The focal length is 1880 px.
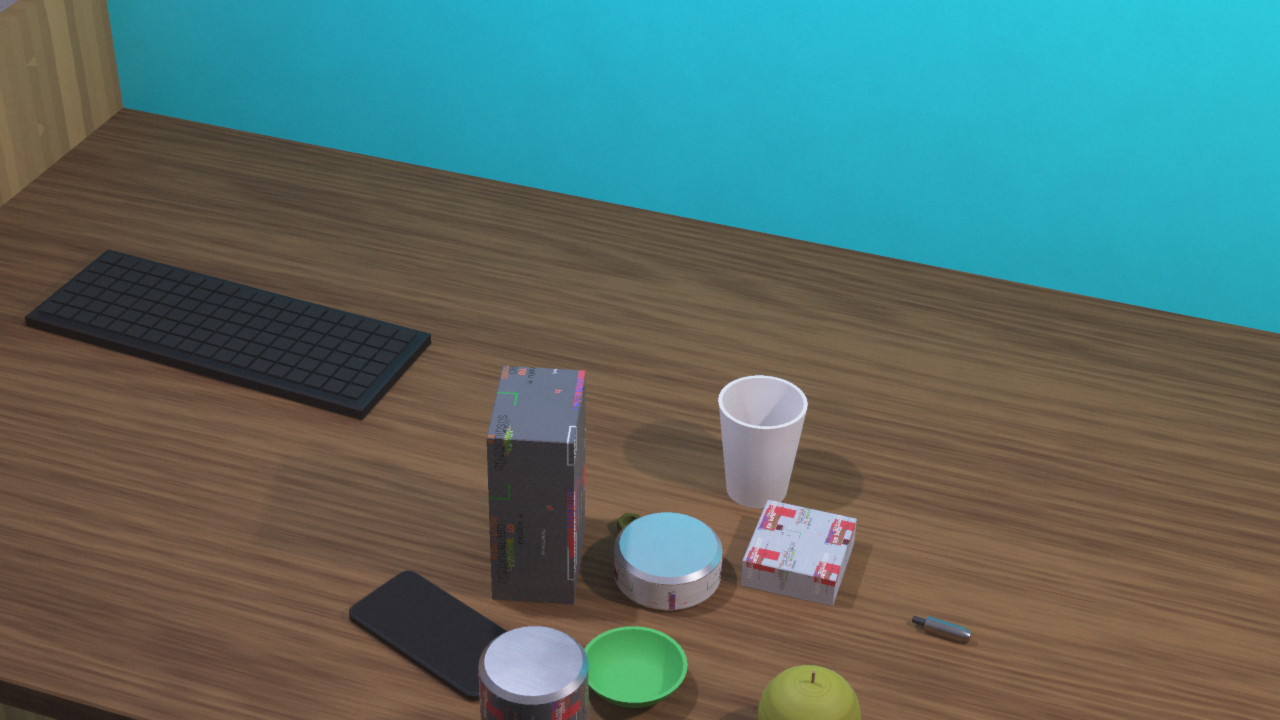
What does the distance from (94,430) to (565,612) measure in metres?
0.472

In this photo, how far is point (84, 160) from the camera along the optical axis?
2.023m

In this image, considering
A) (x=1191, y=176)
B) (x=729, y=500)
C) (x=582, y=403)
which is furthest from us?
(x=1191, y=176)

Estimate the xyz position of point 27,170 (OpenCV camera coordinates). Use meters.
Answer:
(-0.642, -0.199, 1.973)

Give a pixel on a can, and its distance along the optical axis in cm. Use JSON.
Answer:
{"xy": [667, 561], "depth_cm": 146.2}

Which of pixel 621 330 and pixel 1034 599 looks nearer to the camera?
pixel 1034 599

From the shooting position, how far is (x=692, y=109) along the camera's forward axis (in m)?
1.878

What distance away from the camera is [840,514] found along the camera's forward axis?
61.68 inches

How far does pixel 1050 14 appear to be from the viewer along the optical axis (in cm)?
170.0

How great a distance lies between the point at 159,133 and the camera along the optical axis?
207.5cm

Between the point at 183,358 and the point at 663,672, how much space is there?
0.576 metres

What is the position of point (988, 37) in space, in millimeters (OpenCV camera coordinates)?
(321, -297, 1732)

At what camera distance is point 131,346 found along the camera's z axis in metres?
1.722

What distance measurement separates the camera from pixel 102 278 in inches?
71.04

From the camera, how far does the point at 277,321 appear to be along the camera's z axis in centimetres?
175.4

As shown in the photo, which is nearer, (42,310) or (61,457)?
(61,457)

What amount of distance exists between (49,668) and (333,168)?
76.3 centimetres

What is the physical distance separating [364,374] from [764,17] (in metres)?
0.511
